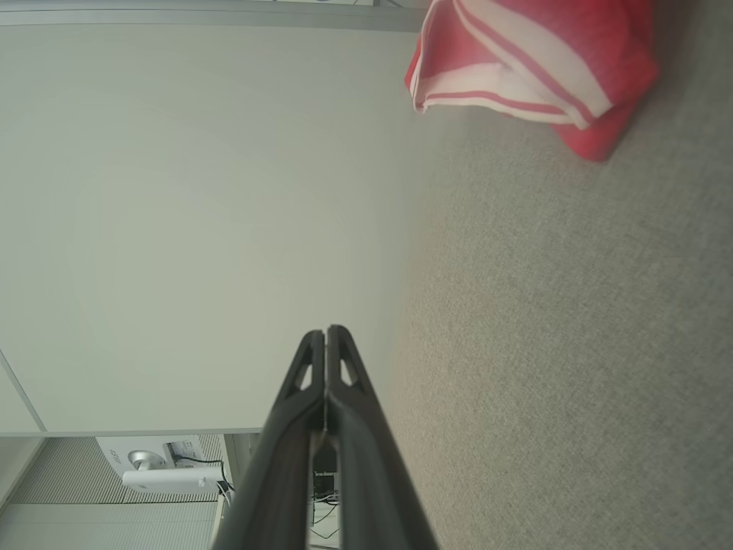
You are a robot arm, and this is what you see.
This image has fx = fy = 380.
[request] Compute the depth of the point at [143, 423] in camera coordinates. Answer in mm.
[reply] 868 millimetres
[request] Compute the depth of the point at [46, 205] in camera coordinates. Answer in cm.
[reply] 63.0 centimetres
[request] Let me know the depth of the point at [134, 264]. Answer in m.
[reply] 0.709 metres
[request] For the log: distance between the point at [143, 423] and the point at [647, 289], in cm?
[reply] 105.0 centimetres
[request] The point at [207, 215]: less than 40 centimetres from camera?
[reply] No
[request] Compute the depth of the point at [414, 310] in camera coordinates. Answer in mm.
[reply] 420 millimetres
